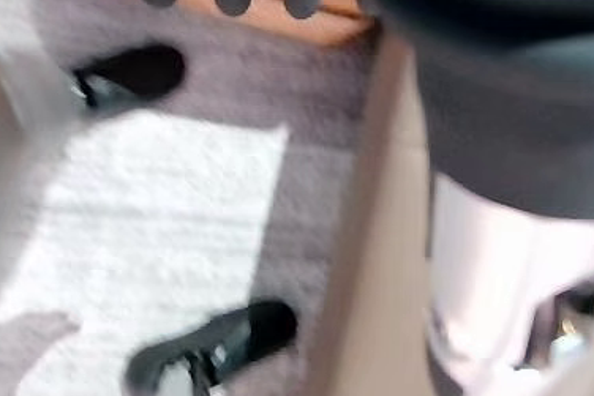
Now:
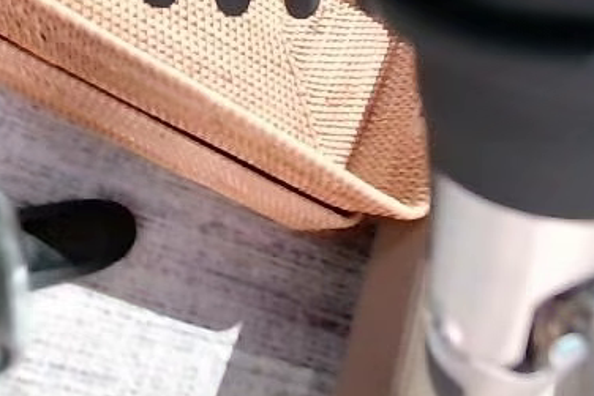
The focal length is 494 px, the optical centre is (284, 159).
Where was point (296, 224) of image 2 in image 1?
[321, 39]
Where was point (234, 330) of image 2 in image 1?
[283, 129]
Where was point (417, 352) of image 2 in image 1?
[402, 102]
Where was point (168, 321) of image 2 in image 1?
[227, 128]
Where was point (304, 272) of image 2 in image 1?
[337, 78]
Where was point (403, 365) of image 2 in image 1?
[391, 113]
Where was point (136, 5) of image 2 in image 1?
out of view
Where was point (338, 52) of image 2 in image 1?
out of view
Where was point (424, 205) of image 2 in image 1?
out of view
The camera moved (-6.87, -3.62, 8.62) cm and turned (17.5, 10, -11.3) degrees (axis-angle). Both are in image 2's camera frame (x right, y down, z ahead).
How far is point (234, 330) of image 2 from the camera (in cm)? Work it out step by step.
Match in image 1: (283, 129)
Lens distortion: small
With the camera's turn undone = (283, 129) rotated by (-17.5, -10, 11.3) degrees = (185, 274)
Disparity in y = 274 - 330 = -56 px
Pixels from centre = 274 - 159 = 115 px
Depth = (focal length * move down - pixels from centre * move ahead) / disparity = (494 * (-3.62) - 115 * 8.62) / (-56) = (-1788.28 - 991.3) / (-56) = -2779.58 / (-56) = 49.6 cm
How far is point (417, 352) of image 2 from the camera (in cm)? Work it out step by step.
Match in image 1: (402, 102)
Lens distortion: small
With the camera's turn undone = (402, 102) rotated by (-17.5, -10, 11.3) degrees = (309, 269)
Disparity in x = 309 - 417 = -108 px
Pixels from centre = 309 - 284 = 25 px
Depth = (focal length * move right - pixels from centre * move ahead) / disparity = (494 * (-6.87) - 25 * 8.62) / (-108) = (-3393.78 - 215.5) / (-108) = -3609.28 / (-108) = 33.4 cm
